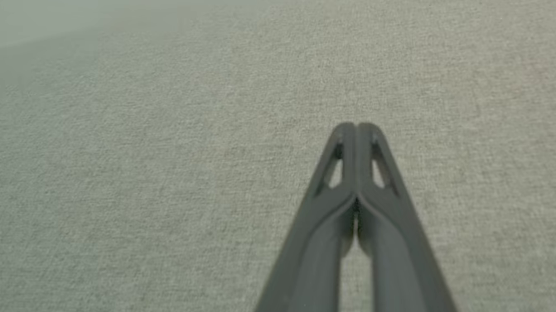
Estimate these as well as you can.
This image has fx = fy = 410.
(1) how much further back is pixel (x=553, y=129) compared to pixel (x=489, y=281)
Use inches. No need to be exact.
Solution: 1 in.
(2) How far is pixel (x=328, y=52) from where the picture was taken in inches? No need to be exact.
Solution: 11 in.
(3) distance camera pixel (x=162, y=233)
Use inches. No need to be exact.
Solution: 8 in.
